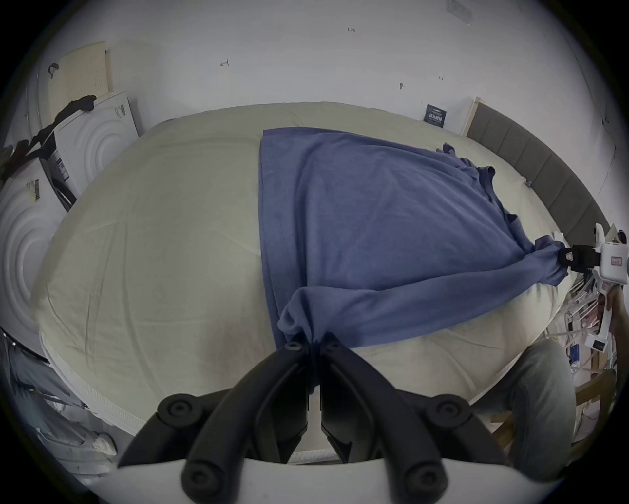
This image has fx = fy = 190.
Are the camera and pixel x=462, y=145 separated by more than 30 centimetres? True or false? true
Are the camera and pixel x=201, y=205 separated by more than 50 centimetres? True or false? false
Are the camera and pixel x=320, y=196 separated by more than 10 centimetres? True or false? true
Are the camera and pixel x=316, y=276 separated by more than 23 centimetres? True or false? false
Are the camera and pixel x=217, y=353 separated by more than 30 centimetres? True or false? false
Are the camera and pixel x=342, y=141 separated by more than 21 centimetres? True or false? true
